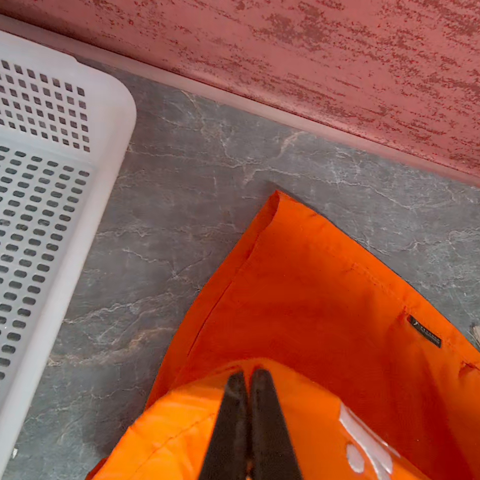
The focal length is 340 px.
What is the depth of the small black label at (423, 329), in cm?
36.4
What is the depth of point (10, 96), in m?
0.31
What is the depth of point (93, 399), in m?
0.30
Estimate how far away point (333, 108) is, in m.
0.46
